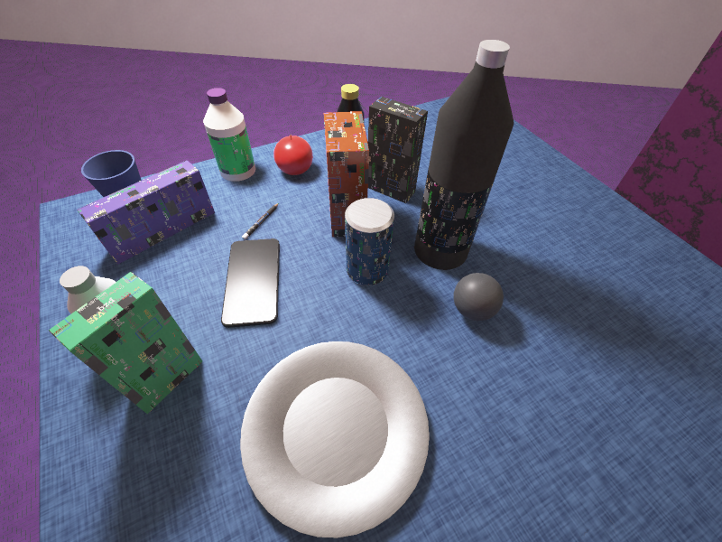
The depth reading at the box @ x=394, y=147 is 633 mm.
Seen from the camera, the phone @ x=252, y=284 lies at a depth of 576 mm.
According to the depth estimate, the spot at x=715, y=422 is 467 mm from the camera.
